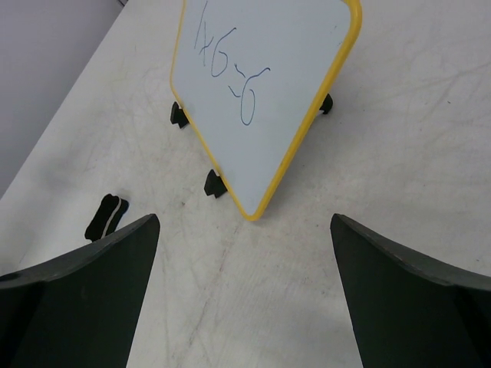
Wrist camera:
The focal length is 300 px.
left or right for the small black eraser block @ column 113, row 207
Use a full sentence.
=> The side of the gripper that the small black eraser block @ column 113, row 207 is on is the left.
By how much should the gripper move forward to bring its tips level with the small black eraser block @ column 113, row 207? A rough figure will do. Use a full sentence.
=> Measured along the approach axis, the fingertips are short of the small black eraser block @ column 113, row 207 by 17 cm.
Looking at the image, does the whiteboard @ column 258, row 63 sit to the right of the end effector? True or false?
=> true
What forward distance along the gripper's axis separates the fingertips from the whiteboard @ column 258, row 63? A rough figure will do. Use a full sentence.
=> Measured along the approach axis, the fingertips are short of the whiteboard @ column 258, row 63 by 18 cm.
